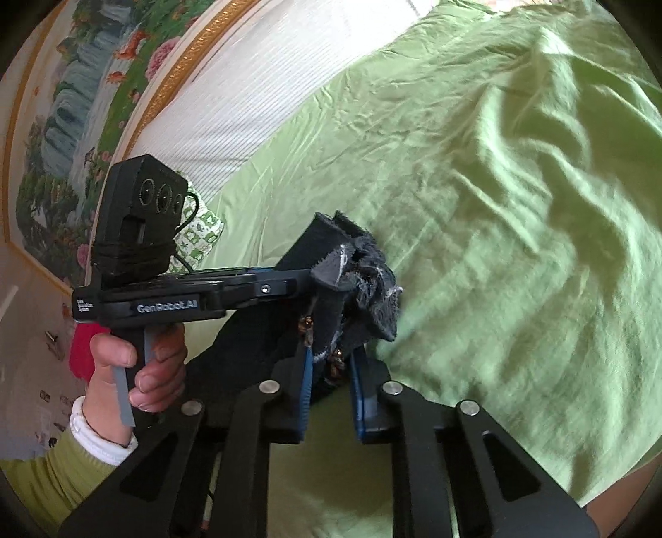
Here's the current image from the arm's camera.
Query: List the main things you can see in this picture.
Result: Green sheet, dark cloth, grippers, a hand, framed picture
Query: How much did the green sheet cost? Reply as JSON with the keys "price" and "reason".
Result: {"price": null, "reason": "The photo doesn't show what the sheet cost."}
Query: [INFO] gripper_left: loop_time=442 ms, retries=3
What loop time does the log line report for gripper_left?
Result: The log line reports a loop time of 442 ms.
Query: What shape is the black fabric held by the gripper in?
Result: It is bunched up into an irregular, crumpled shape.
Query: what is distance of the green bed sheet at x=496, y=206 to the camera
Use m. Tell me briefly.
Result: 0.094 metres, roughly.
